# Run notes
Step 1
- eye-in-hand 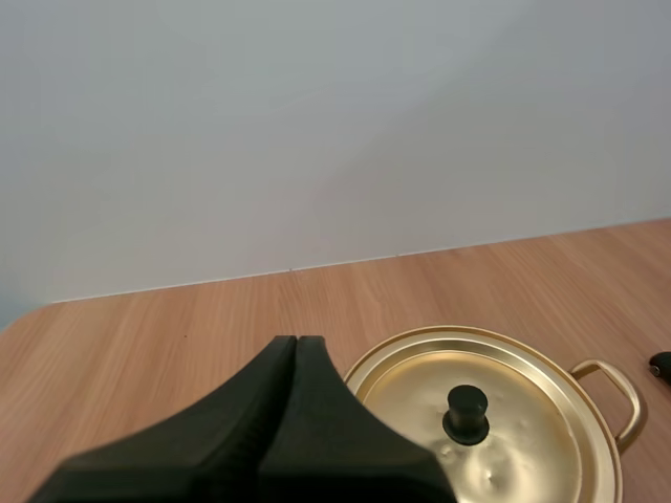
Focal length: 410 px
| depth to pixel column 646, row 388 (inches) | 13.6 |
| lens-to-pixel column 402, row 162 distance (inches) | 18.0 |
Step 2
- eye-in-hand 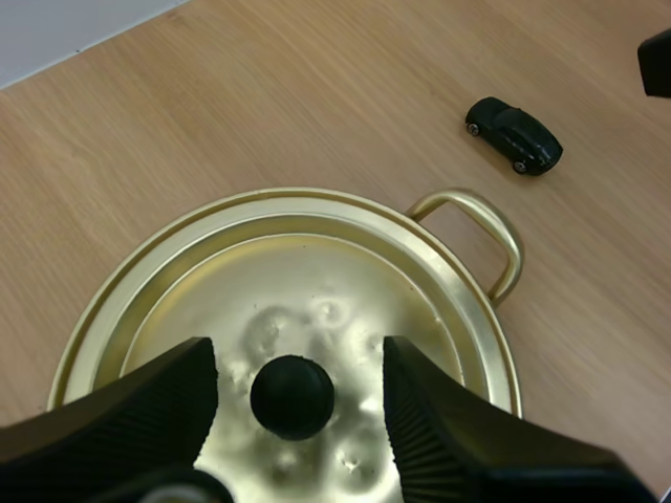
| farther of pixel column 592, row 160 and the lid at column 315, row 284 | pixel column 592, row 160 |
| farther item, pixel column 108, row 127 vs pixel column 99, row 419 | pixel column 108, row 127 |
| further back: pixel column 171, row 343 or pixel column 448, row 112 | pixel column 448, row 112 |
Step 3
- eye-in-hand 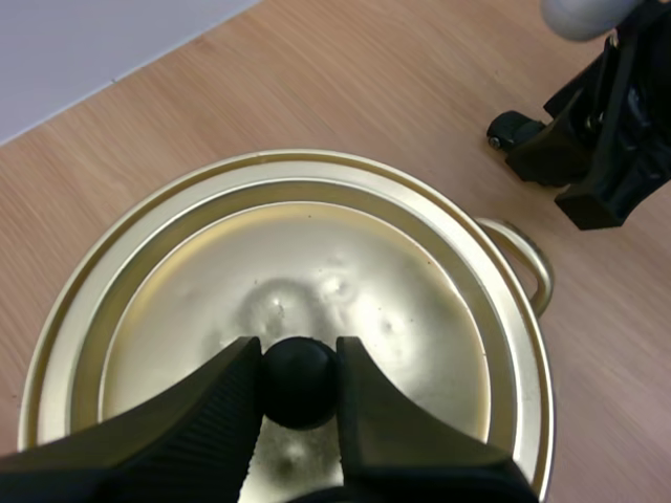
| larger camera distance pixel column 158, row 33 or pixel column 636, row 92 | pixel column 158, row 33 |
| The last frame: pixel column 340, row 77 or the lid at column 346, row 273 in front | lid at column 346, row 273 |
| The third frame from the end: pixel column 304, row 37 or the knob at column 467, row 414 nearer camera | knob at column 467, row 414 |
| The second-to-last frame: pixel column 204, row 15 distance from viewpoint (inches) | 12.3 |
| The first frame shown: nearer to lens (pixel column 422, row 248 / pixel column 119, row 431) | pixel column 119, row 431 |
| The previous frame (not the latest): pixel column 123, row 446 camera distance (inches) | 2.9 |
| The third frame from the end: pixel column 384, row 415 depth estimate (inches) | 10.5 |
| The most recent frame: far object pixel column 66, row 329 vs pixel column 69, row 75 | pixel column 69, row 75 |
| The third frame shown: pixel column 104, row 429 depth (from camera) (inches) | 2.7 |
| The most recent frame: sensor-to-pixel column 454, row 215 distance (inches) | 6.3 |
